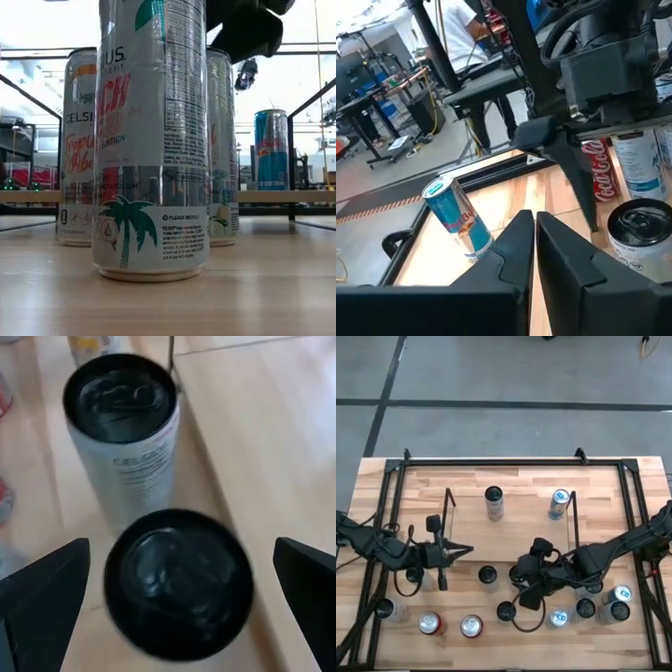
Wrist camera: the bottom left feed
What width must the gripper clear to close on the black-topped can at 179,581? Roughly is fine. Around 5 centimetres across.
Can you tell how far the black-topped can at 179,581 is from the camera? Roughly is fine. About 11 centimetres.
